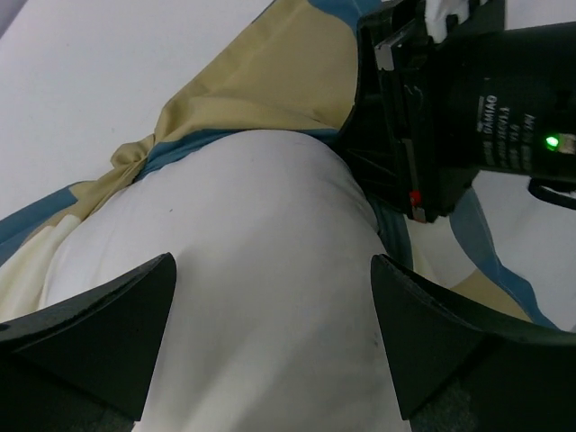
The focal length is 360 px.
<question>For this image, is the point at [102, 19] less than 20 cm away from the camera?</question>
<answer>No</answer>
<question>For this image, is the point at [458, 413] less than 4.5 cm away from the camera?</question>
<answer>No</answer>
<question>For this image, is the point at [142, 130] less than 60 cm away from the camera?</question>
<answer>Yes</answer>
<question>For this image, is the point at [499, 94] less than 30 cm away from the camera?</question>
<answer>Yes</answer>
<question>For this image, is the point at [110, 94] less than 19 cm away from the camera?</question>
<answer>No</answer>
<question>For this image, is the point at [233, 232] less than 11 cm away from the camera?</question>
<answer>No</answer>
